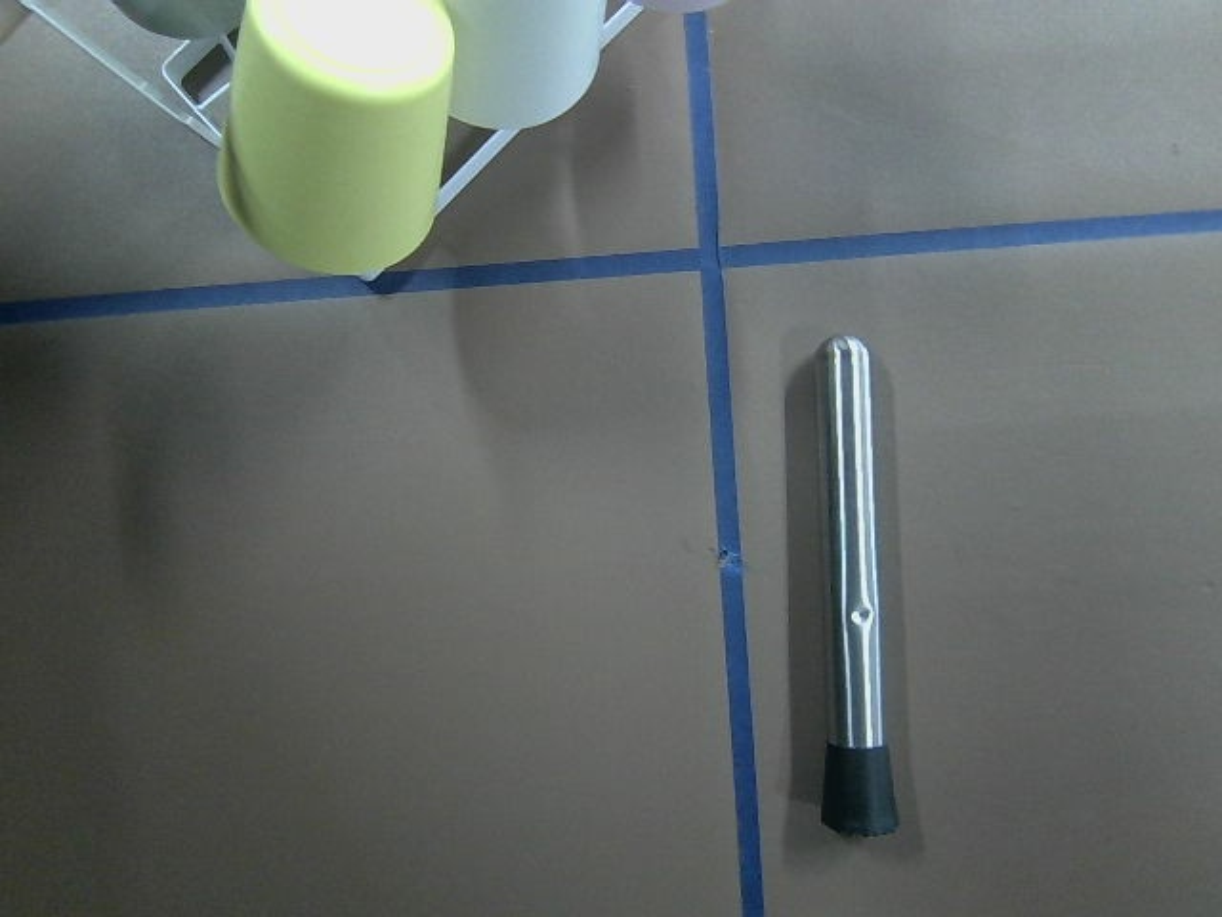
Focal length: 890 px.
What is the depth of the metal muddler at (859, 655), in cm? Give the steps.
Real size ≈ 20.4 cm
Edges: (859, 341), (859, 833)
Size in pixels = 833 - 341 = 492 px
Distance from the camera = focal length · real size / size in pixels = 890 · 20.4 / 492 = 36.9 cm
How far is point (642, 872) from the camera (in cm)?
39.3
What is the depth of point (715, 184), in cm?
39.4
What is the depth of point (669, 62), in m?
0.40
